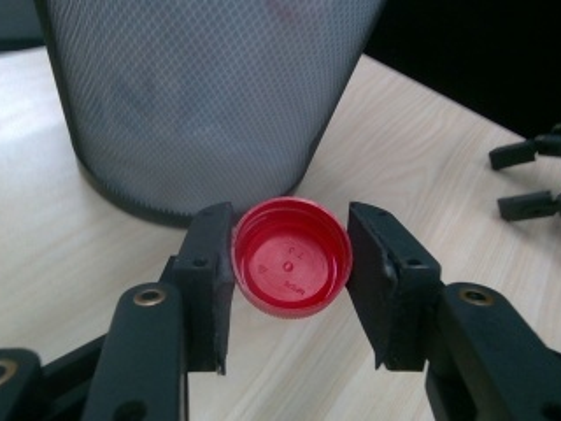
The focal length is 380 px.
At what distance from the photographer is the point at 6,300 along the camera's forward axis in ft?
0.620

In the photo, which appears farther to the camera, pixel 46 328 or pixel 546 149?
pixel 546 149

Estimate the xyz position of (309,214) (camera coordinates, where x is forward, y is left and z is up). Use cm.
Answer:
(10.2, -0.7, -0.1)

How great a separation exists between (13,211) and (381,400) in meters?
0.246

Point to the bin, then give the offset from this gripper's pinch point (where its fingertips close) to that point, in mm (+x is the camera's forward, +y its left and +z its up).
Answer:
(205,97), offset (73, 39, 63)

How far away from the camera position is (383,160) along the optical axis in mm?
378

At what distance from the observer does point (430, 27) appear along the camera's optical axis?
3.732 ft

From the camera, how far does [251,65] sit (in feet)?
0.586

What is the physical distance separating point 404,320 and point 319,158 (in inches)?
11.18

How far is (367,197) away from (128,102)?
213 mm

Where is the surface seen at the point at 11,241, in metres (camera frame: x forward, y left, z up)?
(0.213, 0.160, -0.018)

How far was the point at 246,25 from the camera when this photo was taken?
0.162 m

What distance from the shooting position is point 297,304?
0.093 meters

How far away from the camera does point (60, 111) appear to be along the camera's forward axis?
0.998ft

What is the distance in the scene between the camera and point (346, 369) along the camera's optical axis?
8.55 inches

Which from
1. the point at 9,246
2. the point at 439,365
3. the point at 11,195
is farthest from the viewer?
the point at 11,195

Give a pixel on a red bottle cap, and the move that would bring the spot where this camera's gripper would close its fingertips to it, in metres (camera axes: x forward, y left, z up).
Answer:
(290, 258), offset (-0.011, 0.000, -0.006)

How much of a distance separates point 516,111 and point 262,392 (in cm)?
115.2

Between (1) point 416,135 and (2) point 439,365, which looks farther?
(1) point 416,135
